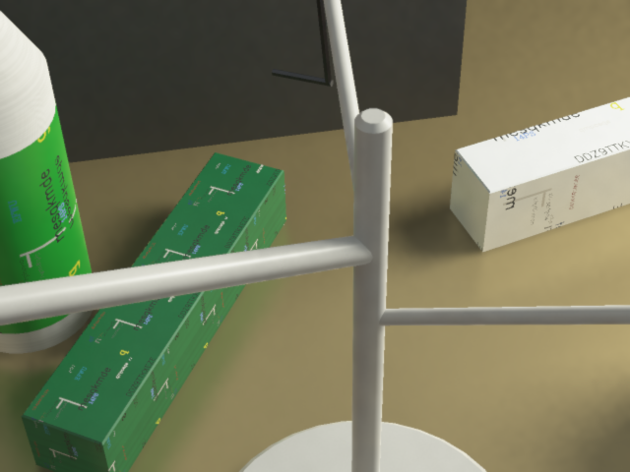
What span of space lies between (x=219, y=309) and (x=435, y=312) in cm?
23.5

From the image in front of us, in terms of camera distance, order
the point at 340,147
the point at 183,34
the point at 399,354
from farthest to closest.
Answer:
the point at 340,147 → the point at 183,34 → the point at 399,354

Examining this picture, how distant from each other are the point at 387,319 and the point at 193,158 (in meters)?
0.335

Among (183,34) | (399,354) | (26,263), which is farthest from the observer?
(183,34)

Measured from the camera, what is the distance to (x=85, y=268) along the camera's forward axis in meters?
0.599

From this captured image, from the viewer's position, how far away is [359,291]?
1.260 ft

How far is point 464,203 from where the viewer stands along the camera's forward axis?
64.8 centimetres

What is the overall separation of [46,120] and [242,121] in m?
0.194

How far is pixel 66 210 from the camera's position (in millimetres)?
564

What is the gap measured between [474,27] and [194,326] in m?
0.332

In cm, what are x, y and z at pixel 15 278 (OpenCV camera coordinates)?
(-14.2, 2.0, 56.2)

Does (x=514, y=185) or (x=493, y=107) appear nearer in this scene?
(x=514, y=185)

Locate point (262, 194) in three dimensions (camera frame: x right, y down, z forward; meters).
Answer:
(-0.028, -0.022, 0.624)

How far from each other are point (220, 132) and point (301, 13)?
0.092 metres

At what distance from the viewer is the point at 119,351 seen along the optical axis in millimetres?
549

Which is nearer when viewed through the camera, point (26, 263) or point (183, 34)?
point (26, 263)

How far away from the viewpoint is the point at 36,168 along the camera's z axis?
53.1cm

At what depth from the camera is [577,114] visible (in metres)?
0.658

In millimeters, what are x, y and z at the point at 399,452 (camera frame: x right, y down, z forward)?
(38, 98, 535)

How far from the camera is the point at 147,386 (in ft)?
1.773

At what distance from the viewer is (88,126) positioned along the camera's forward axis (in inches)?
27.07

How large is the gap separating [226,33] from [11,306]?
15.49 inches
